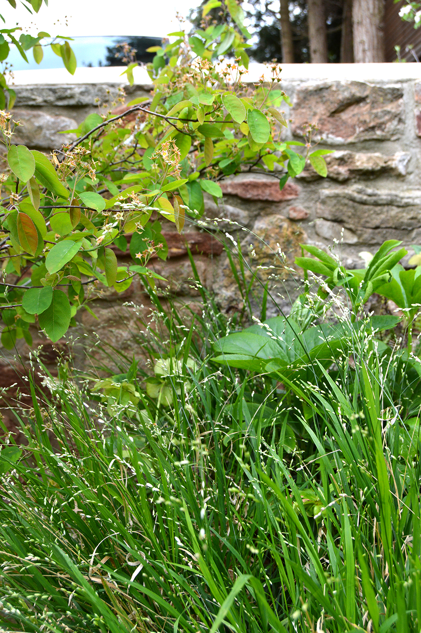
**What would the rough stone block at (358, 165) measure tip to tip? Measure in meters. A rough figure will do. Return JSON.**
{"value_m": 0.31}

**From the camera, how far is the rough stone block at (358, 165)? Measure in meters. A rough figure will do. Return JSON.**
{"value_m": 1.46}

